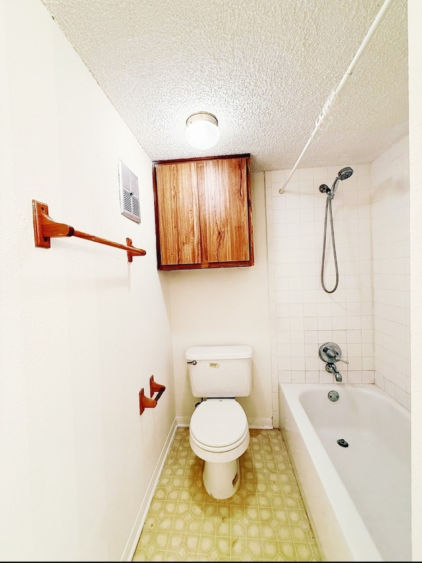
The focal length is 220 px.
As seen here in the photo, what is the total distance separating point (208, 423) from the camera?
3.95 feet

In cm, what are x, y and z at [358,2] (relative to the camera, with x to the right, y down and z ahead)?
(41, -78, 62)

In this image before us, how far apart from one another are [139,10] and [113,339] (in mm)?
1015

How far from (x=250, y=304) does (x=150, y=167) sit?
1.14 meters

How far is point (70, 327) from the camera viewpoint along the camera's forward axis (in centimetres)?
64

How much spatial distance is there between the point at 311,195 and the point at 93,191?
1.40 meters

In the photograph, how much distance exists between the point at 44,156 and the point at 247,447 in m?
1.53

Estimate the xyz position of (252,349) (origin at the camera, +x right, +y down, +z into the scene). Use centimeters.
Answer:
(31, 50, 164)

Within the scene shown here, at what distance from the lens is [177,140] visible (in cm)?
119

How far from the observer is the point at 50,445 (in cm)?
55

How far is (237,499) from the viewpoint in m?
0.68

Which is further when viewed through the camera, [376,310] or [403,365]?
[376,310]

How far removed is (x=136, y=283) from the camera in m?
1.11

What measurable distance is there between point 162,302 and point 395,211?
1510mm

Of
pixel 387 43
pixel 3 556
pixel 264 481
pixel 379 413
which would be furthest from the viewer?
pixel 379 413

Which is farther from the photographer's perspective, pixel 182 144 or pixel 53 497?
pixel 182 144

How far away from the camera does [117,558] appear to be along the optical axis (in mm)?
339

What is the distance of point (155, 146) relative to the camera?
1237mm

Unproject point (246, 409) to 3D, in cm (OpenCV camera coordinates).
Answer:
(27, 96, 167)

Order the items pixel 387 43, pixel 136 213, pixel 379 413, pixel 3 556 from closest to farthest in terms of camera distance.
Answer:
1. pixel 3 556
2. pixel 387 43
3. pixel 136 213
4. pixel 379 413

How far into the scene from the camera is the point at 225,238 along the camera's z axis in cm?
141

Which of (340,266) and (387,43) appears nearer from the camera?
(387,43)

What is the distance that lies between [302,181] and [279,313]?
0.96 metres
